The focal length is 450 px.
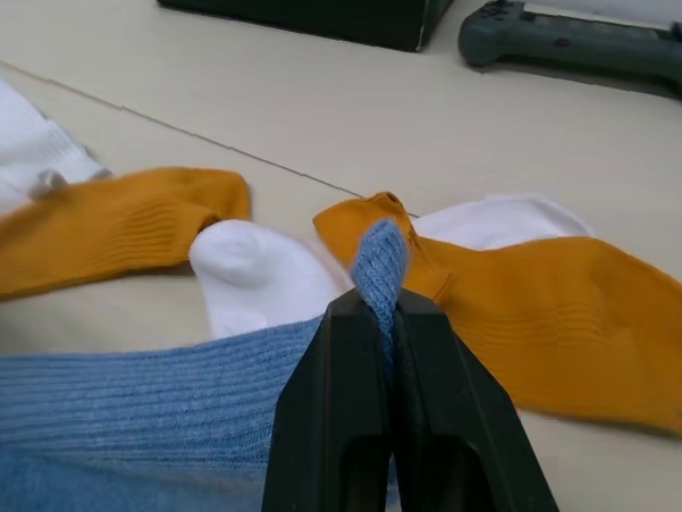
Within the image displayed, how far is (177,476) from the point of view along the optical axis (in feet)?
0.436

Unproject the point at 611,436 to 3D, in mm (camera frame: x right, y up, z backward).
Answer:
(105, -71, -171)

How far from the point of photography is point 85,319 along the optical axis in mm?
207

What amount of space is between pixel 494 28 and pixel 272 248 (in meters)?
0.306

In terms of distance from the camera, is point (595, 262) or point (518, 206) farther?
point (518, 206)

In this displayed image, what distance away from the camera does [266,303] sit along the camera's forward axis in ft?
0.621

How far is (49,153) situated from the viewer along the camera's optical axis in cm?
26.5

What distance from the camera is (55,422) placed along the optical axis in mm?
145

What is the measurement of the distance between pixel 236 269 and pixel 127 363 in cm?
5.7

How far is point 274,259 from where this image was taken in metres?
0.195

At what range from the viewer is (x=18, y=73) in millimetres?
371

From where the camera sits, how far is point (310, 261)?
0.639 ft

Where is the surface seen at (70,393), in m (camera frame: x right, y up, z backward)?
(-0.093, -0.047, -0.151)

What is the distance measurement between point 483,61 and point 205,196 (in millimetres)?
283

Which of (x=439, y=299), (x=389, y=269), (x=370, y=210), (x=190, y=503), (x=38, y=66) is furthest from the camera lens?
(x=38, y=66)

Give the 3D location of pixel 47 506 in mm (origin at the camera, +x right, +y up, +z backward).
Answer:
(-92, -79, -137)

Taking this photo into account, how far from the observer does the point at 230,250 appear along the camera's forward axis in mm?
194

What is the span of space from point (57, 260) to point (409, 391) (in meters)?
0.223

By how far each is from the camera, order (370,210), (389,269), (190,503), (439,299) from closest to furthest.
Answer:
(389,269)
(190,503)
(439,299)
(370,210)

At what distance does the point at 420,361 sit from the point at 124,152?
0.290m

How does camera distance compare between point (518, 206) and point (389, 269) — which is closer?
point (389, 269)

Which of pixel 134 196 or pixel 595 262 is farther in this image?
pixel 134 196

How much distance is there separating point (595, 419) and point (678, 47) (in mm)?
327
